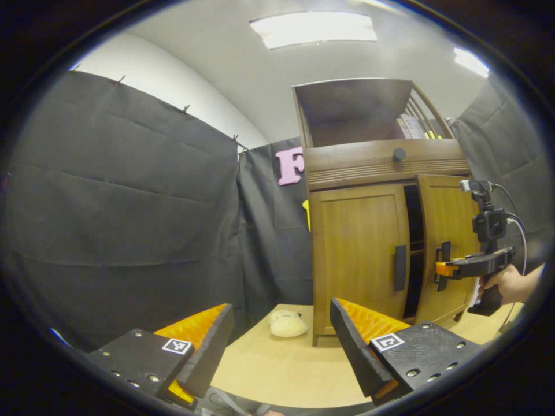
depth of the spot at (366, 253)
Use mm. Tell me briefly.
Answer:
The depth is 260 mm.
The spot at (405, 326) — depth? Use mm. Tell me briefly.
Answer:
That's 64 mm.
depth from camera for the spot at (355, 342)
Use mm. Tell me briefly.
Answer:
Maybe 65 mm.
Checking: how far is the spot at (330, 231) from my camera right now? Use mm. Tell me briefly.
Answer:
281 mm from the camera.
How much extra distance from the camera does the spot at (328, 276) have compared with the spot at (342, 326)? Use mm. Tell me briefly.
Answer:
181 mm.
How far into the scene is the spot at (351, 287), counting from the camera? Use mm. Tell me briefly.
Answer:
257 mm from the camera.
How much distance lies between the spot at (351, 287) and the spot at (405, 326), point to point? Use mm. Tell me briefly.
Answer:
Roughly 211 mm in a straight line.
